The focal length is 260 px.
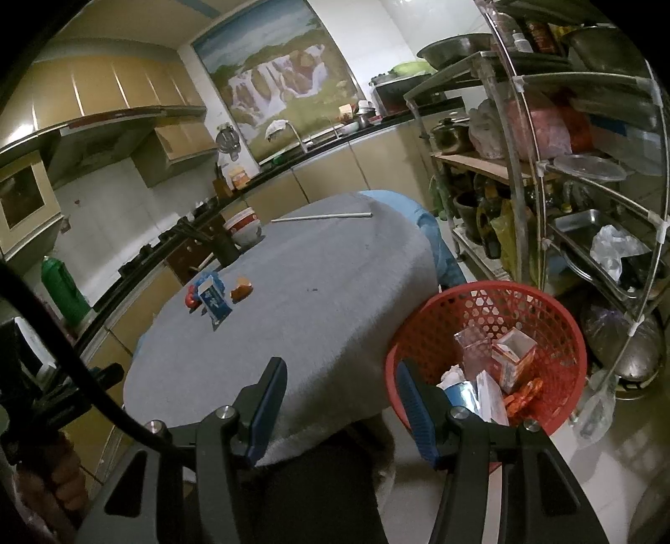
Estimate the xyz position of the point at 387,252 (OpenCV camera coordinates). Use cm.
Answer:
(7.0, -6.1, 37.2)

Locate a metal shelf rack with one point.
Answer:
(586, 188)

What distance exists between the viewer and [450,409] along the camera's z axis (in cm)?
7.7

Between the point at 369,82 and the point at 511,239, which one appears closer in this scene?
the point at 511,239

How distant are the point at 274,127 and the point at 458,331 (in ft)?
6.62

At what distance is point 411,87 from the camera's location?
1.29 metres

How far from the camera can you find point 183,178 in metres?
1.78

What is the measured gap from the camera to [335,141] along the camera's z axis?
1470 mm

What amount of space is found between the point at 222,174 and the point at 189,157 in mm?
493

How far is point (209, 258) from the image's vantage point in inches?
45.83

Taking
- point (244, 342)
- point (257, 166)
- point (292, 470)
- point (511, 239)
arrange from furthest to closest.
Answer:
point (257, 166) > point (511, 239) > point (244, 342) > point (292, 470)

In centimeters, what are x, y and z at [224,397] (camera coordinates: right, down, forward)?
(-14.4, 12.9, 28.0)

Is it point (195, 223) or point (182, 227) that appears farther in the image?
point (195, 223)

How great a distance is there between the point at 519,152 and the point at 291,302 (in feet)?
1.89

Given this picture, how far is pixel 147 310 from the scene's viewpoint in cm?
77.0

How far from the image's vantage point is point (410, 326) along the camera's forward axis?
31.5 cm

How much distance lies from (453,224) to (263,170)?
1.75m

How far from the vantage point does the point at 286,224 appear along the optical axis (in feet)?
2.67

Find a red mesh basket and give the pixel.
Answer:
(557, 335)
